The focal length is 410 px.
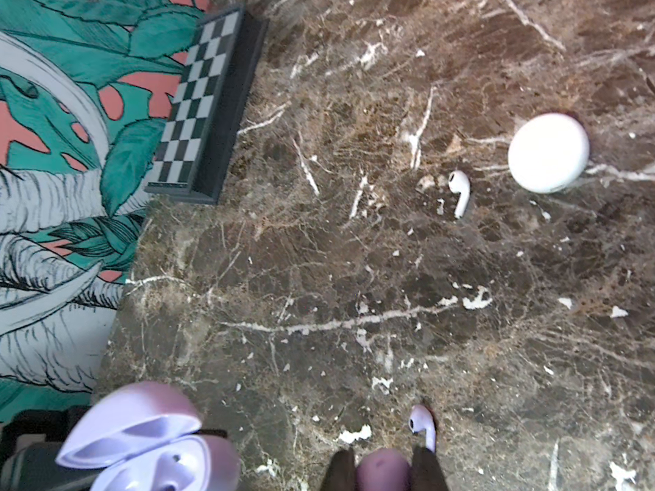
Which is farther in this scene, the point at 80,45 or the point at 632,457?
the point at 80,45

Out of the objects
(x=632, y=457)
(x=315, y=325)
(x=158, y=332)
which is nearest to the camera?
(x=632, y=457)

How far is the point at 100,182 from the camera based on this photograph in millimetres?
671

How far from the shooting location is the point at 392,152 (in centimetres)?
36.1

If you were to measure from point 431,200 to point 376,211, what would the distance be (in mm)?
54

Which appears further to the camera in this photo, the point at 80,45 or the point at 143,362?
the point at 80,45

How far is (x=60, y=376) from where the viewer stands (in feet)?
2.153

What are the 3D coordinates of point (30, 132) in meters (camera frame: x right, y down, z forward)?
(-0.396, -0.145, 0.609)

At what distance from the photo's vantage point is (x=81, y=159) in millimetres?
654

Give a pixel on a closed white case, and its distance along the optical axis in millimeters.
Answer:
(548, 151), 246 millimeters

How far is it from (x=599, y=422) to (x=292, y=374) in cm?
24.6

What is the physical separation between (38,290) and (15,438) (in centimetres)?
50.2

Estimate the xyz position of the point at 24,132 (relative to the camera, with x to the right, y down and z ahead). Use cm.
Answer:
(-40.1, -14.3, 60.4)

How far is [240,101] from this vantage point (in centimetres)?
55.1

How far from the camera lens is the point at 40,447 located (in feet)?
0.607

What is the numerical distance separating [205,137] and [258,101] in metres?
0.079

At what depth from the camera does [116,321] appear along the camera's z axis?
0.644 meters

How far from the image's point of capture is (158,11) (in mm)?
715
